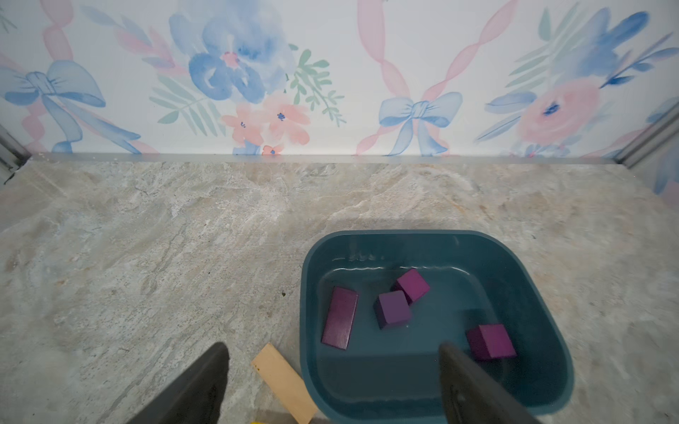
How big is the depth gap between point <503, 131> and the storage bin at <305, 293> (inches)? No need to be exact. Use a full sentence. Along the optical axis, point <503, 131> lies beyond the storage bin at <305, 293> by 9 inches.
What's the difference between how far point <452, 156> is and how far point <541, 61> is from the camera (inches)? No need to be exact. Use a full sentence. Subtracting the depth of point <541, 61> from that of point <452, 156> gives 5 inches.
the tan block at <285, 382> vs point <363, 46>, which is further away
Use a full sentence. Out of the tan block at <285, 382> and point <363, 46>, the one further from the camera is point <363, 46>.
Which would the camera see as farther away: point <567, 338> or point <214, 181>? Use a full sentence. Measured from the camera, the farther of point <567, 338> and point <214, 181> is point <214, 181>.
Estimate how far the tan block at <285, 382> lies from the storage bin at <305, 293> in the physical scene. Measure in inches. No need to be exact. Use a full sentence. The tan block at <285, 382> lies at a distance from the storage bin at <305, 293> of about 3 inches.
Point <541, 61> from point <156, 268>, distance (inches)? No need to be exact. Tell me briefly. As the crow flies, point <541, 61> to point <156, 268> is 24 inches.
Estimate the true distance between point <452, 156> and point <214, 181>. Measure in inches. No need to be exact. Use a full sentence. The direct distance between point <452, 156> and point <214, 181> works out to 18 inches.
Camera distance of point <156, 268> (inches)? No need to be exact. Tell me briefly. The z-distance from the camera to point <156, 268> is 12 inches.
